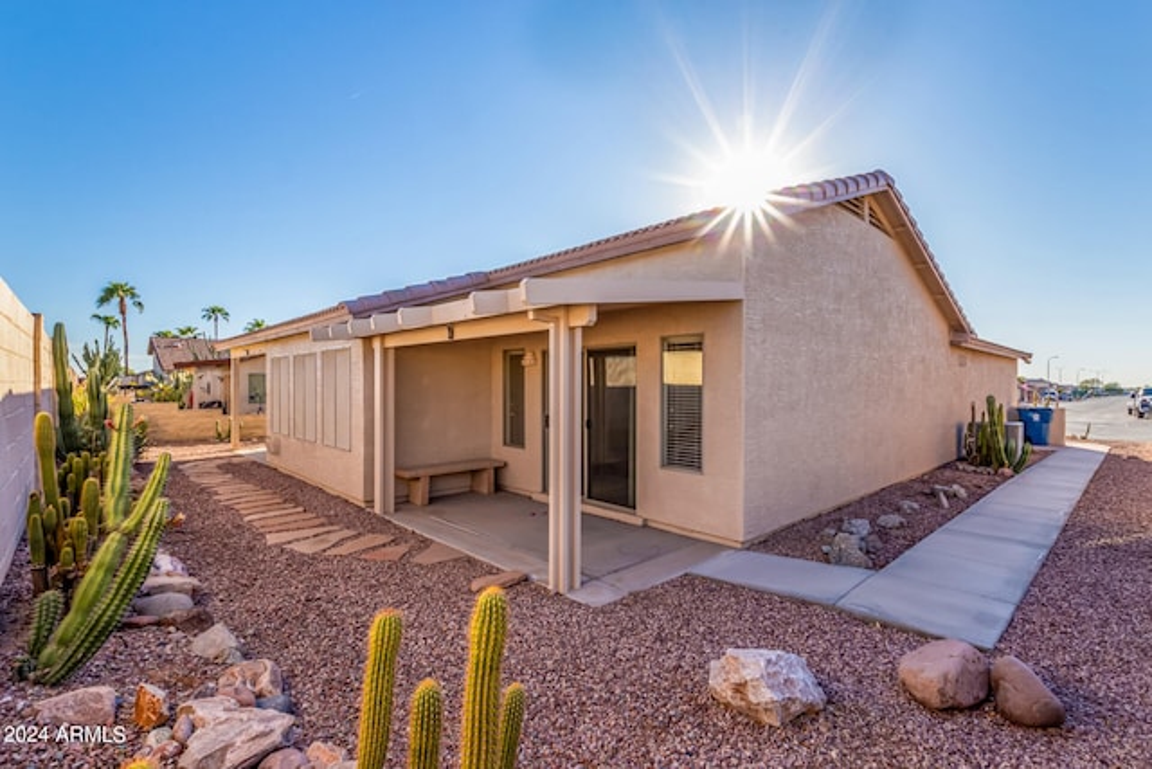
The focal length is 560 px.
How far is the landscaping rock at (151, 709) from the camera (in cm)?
307.8
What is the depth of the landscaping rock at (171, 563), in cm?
585.2
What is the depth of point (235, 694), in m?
3.420
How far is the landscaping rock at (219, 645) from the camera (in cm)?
409.0
